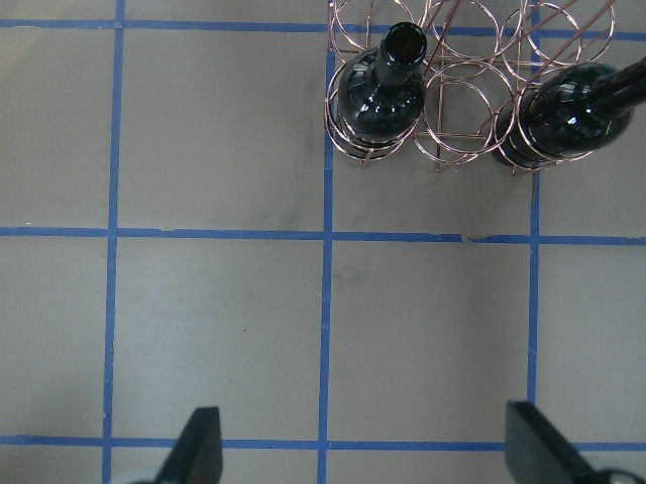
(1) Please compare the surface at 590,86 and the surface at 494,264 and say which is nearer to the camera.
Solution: The surface at 590,86.
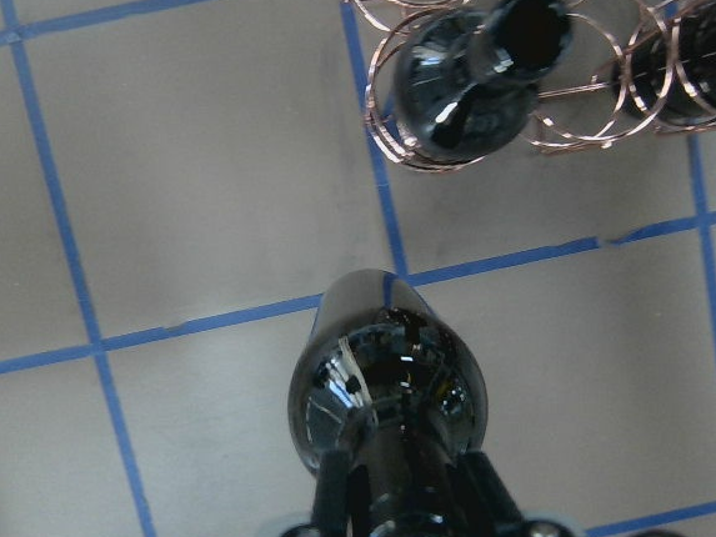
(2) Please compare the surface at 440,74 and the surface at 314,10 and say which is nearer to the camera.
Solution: The surface at 440,74.
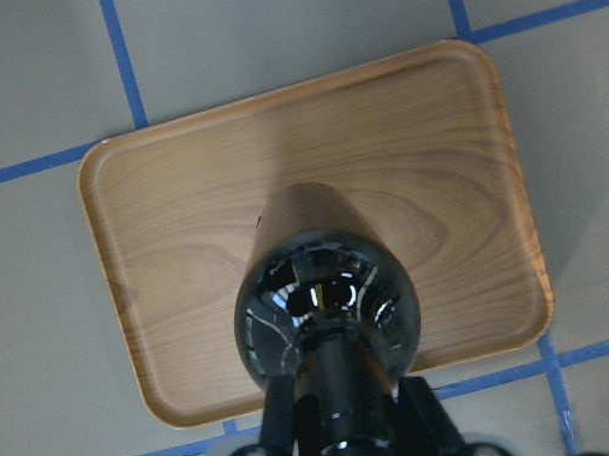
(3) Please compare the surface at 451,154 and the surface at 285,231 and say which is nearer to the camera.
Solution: The surface at 285,231.
